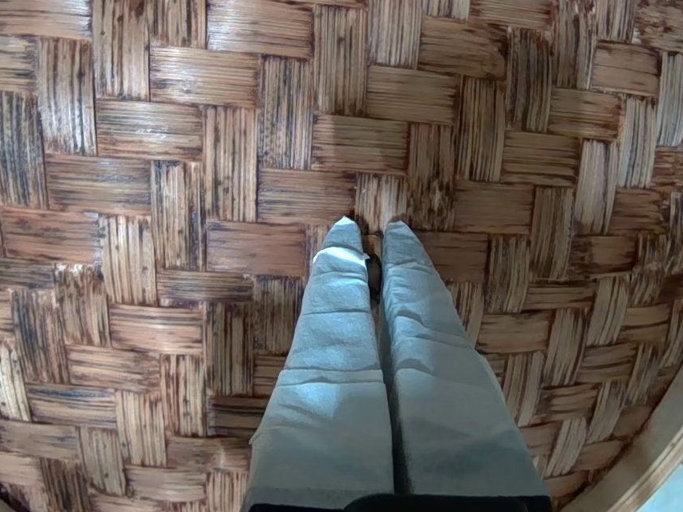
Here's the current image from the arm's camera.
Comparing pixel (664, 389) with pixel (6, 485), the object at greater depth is pixel (664, 389).
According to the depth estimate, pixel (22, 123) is 126 mm from the camera.
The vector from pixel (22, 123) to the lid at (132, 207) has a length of 33 mm.
